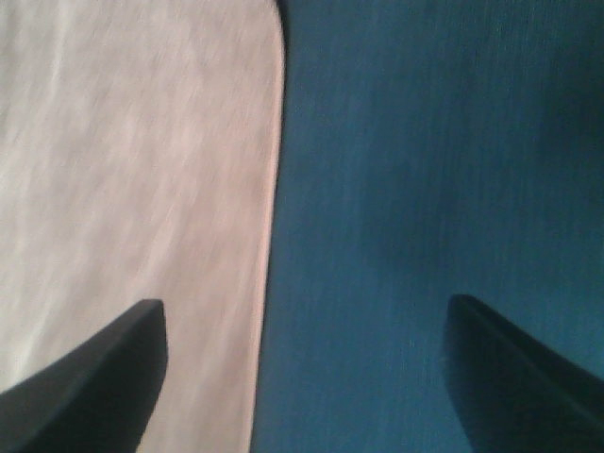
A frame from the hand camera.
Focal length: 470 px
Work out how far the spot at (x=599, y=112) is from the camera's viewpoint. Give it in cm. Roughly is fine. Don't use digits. sixteen centimetres
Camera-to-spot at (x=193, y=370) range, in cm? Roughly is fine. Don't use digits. twenty-three centimetres
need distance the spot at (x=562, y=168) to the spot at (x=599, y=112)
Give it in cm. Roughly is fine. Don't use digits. two centimetres
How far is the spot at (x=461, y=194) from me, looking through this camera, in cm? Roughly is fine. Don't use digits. eighteen centimetres
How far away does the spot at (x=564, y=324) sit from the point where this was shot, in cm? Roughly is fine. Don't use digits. eighteen centimetres
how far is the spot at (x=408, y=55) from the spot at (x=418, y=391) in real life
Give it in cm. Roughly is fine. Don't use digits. fourteen centimetres
